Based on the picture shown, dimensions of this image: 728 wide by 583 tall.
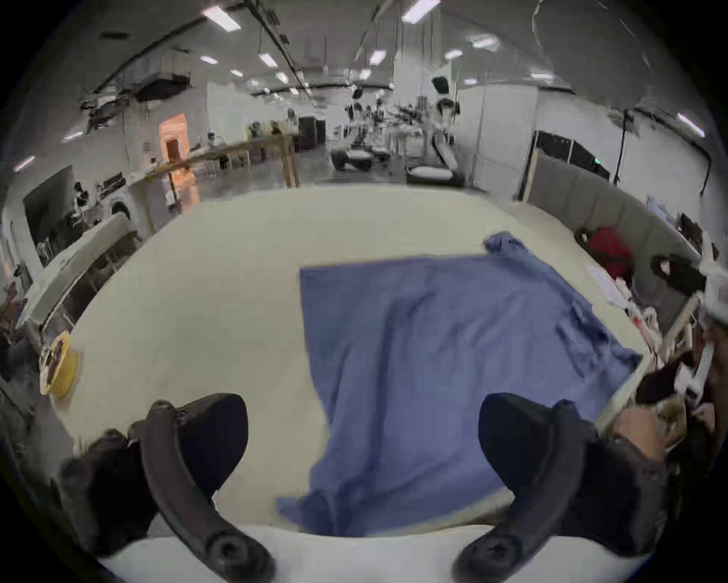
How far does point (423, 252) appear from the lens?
48.3 cm

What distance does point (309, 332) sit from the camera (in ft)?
0.993

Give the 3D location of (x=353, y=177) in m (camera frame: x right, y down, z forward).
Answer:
(-0.160, -1.776, 3.044)

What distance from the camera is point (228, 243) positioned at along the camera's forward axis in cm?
51.6

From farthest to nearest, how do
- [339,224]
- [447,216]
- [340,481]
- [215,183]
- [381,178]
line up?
[215,183] > [381,178] > [447,216] > [339,224] > [340,481]

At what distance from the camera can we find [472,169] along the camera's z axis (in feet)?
9.639

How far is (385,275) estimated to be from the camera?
40.9 centimetres

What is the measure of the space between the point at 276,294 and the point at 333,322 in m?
0.125

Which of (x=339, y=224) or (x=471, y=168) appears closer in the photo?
(x=339, y=224)

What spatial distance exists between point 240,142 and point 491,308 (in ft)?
6.276

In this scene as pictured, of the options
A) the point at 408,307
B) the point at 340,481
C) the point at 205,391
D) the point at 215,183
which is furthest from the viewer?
the point at 215,183

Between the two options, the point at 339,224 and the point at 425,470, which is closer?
the point at 425,470

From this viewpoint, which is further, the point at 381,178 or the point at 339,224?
the point at 381,178

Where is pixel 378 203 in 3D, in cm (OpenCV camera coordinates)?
(5.2, -32.3, 74.2)

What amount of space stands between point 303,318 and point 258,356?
0.092 m

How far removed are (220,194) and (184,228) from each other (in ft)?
10.275

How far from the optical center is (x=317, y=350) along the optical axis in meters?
0.280

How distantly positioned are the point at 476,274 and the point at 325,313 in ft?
1.074

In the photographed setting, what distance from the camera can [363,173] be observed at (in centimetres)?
322.7

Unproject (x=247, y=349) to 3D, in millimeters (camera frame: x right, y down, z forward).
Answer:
(-168, 82, 273)

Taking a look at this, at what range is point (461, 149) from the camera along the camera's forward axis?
10.076 feet

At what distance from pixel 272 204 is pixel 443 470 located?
35.42 inches

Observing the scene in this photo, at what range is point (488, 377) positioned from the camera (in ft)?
0.816
